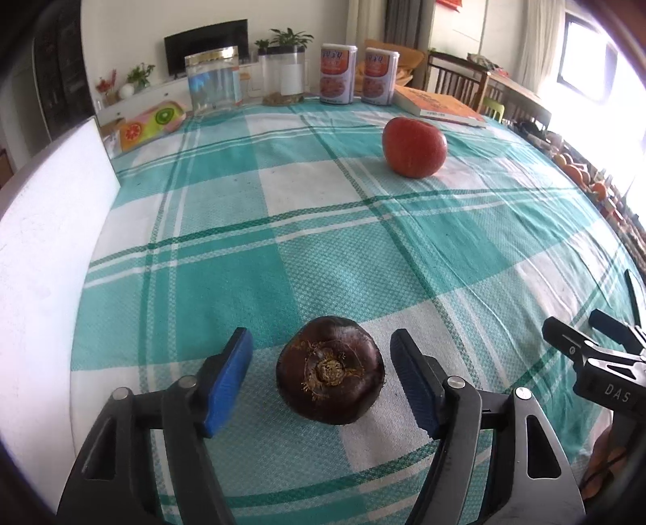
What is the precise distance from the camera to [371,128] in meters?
0.315

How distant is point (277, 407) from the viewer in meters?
0.105

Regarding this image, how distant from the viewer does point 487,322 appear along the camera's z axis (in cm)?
13.4

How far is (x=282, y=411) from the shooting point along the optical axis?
104 millimetres

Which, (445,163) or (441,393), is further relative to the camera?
(445,163)

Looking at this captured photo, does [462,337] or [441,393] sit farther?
[462,337]

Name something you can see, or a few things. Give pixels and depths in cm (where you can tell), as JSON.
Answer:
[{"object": "orange paperback book", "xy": [438, 107], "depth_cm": 38.3}, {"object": "green-and-white checked woven tablecloth", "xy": [258, 283], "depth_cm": 14.8}, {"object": "flat white panel", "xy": [48, 250]}]

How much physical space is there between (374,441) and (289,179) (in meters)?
0.212

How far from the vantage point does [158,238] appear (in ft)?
0.558

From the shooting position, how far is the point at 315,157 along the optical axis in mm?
246

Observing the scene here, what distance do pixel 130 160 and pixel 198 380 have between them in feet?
1.189

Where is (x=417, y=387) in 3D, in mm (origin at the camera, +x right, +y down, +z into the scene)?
(36, 44, 78)

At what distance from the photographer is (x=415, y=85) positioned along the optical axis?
5.952 ft

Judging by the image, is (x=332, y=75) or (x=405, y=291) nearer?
(x=405, y=291)

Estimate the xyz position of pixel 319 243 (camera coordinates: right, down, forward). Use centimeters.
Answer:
(0.0, -1.6, 16.9)

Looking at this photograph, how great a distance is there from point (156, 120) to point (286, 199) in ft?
1.023

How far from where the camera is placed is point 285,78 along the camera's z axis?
1.107 ft

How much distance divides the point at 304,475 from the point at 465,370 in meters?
0.102
